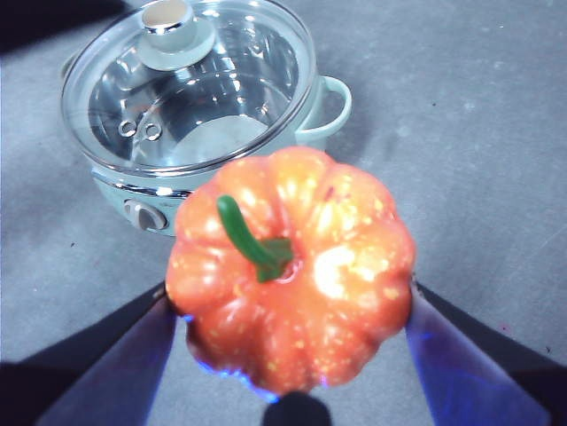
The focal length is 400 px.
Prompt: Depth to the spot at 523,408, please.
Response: approximately 8.3 cm

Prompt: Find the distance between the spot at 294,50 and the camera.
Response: approximately 38.0 cm

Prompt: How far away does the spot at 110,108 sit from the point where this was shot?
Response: approximately 42.3 cm

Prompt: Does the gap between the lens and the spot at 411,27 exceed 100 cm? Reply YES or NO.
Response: NO

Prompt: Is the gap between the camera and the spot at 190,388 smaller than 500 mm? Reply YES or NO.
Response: YES

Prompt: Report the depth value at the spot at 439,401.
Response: approximately 11.4 cm

